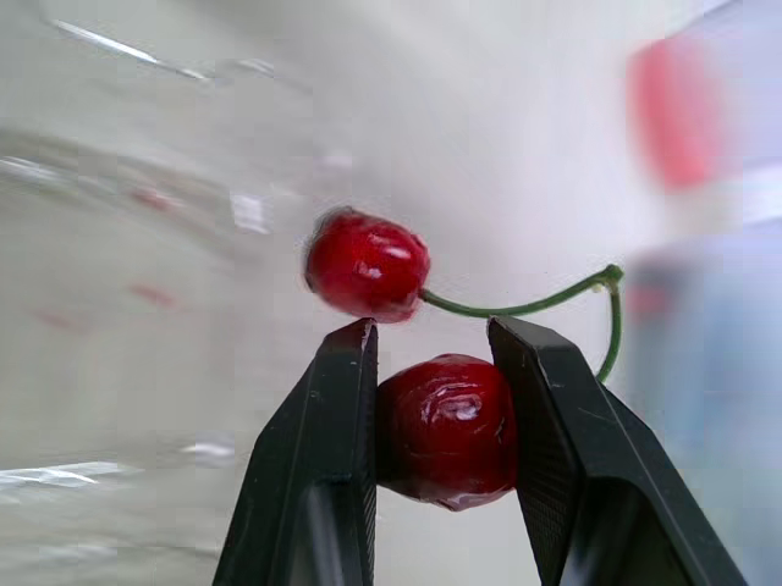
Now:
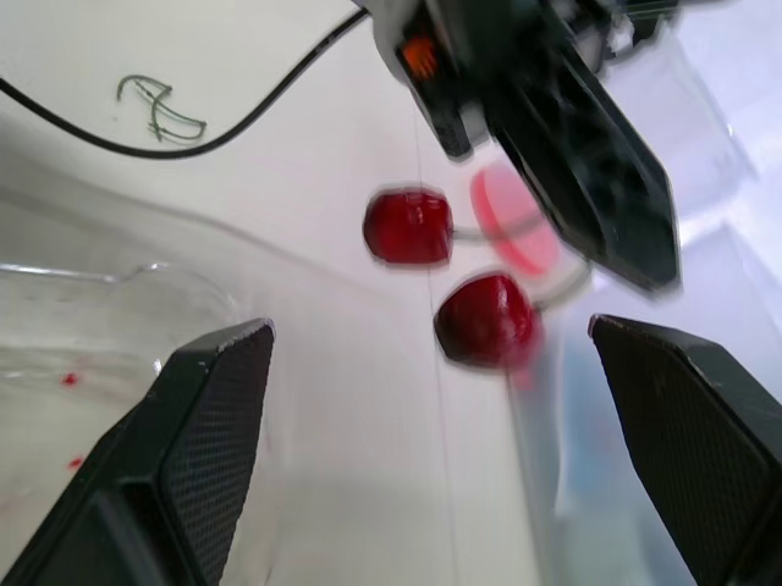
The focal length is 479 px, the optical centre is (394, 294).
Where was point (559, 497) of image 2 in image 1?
hidden
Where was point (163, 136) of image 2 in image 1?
out of view
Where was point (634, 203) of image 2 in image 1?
moved
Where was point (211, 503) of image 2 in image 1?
on the gripper
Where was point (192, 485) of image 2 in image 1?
on the gripper
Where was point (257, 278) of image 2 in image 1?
[370, 122]
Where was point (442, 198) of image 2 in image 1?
moved
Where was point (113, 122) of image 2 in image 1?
out of view
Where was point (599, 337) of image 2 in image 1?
on the gripper
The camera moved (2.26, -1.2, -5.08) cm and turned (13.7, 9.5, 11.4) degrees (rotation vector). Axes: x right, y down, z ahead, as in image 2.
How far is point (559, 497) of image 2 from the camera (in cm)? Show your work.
In image 1: hidden, so can't triangulate
Depth ≈ 40.0 cm
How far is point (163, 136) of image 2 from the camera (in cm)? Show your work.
In image 1: out of view, so can't triangulate
Depth ≈ 31.9 cm
